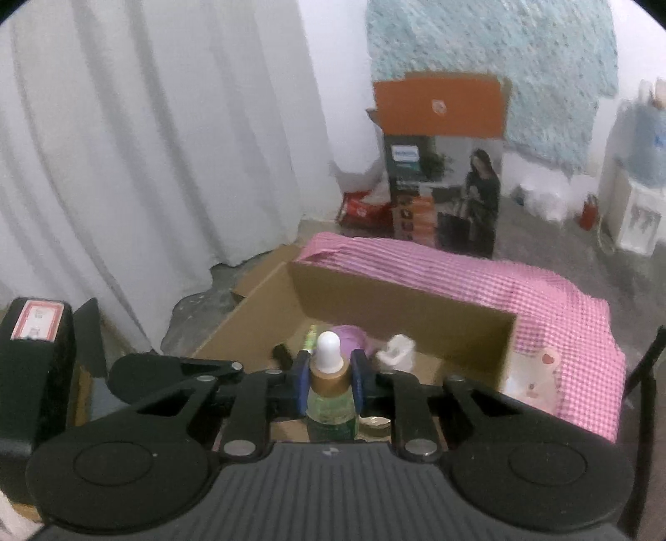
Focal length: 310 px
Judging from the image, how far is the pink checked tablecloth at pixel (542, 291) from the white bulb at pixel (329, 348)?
43.4 centimetres

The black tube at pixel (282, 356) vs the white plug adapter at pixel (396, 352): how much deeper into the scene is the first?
6.8 centimetres

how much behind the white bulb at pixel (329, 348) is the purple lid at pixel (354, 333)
29.1 centimetres

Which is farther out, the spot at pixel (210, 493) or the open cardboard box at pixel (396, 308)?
The open cardboard box at pixel (396, 308)

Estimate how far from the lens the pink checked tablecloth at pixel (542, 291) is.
40.6 centimetres

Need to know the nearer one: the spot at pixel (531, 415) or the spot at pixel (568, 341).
The spot at pixel (531, 415)

